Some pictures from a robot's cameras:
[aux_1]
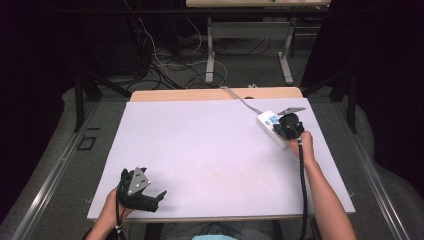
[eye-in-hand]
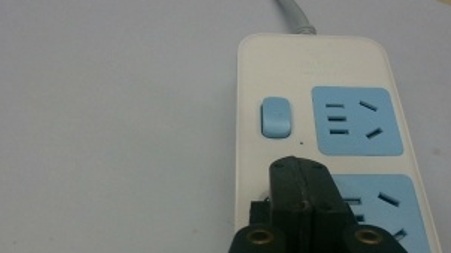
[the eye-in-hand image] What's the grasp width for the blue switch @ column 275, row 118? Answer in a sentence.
I'd say 0.011 metres.

